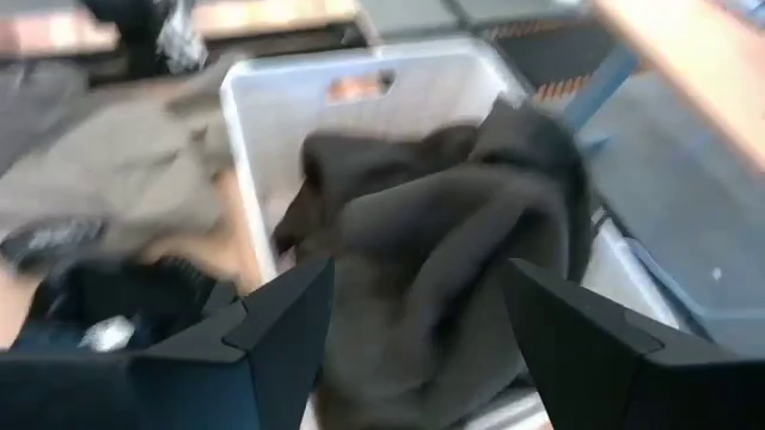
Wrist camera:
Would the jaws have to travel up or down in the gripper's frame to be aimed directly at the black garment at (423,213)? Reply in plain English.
To aim directly at the black garment at (423,213), the end effector must shift, in its own frame, down.
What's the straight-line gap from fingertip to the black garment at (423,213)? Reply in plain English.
Right now, the black garment at (423,213) is 157 mm from the gripper tips.
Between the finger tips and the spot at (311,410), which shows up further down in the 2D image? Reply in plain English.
In the 2D image, the spot at (311,410) appears further down.
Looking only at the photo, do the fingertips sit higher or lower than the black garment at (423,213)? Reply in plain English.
The fingertips are lower in the photo.
